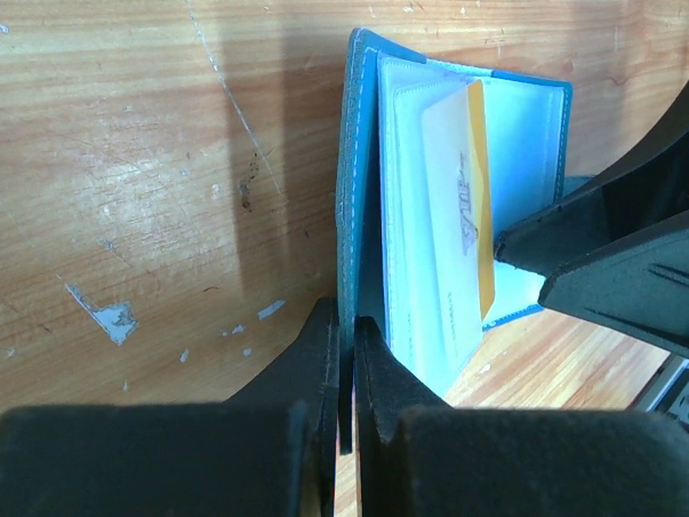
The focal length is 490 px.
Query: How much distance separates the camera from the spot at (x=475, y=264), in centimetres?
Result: 16.9cm
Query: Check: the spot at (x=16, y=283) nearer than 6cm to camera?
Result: no
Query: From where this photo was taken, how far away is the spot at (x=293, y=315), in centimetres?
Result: 14.4cm
